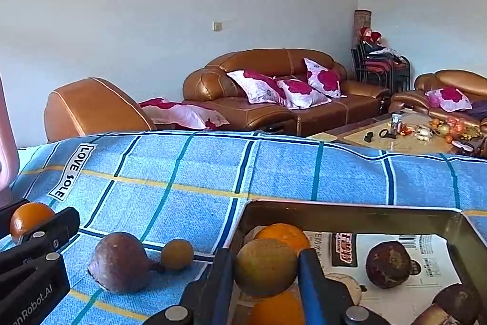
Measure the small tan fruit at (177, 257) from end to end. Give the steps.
Actual size: about 2.7 cm
Edges: (177, 238), (177, 271)
Size in the image = 271 - 238 = 33 px
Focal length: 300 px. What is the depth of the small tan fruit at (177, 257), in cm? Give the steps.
Depth = focal length * actual size / size in the image = 300 * 2.7 / 33 = 24.5 cm
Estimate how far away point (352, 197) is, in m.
0.282
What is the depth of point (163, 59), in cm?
222.2
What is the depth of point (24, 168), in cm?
37.4
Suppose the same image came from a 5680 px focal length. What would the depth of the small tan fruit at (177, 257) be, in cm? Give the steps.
Depth = focal length * actual size / size in the image = 5680 * 2.7 / 33 = 464.7 cm
